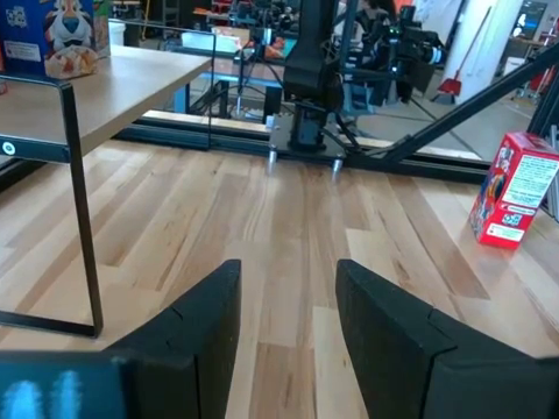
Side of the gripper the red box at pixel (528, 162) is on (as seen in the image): right
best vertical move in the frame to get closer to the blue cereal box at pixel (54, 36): up
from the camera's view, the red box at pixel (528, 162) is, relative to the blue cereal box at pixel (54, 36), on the right.
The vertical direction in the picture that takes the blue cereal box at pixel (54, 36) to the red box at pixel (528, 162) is down.
